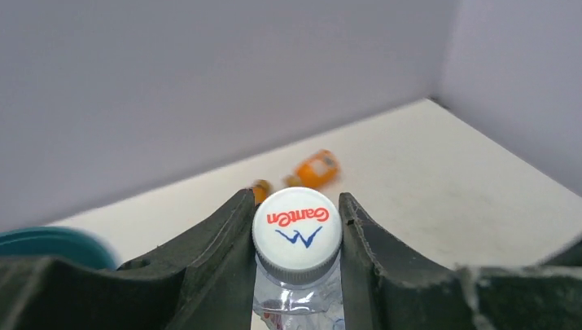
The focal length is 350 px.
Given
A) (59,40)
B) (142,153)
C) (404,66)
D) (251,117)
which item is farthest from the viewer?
(404,66)

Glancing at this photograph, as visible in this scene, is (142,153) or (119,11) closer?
(119,11)

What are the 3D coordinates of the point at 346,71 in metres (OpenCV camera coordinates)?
(0.137, -0.230, 0.855)

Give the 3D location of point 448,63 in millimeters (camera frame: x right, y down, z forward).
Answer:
(461, -296, 993)

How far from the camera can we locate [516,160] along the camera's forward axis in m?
0.800

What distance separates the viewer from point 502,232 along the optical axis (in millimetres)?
655

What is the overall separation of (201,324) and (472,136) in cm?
94.5

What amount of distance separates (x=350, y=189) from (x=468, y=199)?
0.817 ft

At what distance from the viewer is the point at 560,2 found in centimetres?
68.1

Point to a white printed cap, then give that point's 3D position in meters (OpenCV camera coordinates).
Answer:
[297, 230], at (0.002, 0.021, 0.114)

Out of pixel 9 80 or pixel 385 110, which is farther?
pixel 385 110

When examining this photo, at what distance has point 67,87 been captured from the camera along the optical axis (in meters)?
0.615

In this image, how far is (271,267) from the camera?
0.362 ft

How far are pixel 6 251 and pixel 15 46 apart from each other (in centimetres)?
34.1

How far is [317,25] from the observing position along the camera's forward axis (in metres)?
0.744

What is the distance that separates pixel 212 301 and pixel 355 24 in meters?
0.804

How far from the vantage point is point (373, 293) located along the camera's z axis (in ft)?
0.203

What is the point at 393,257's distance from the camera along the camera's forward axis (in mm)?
78
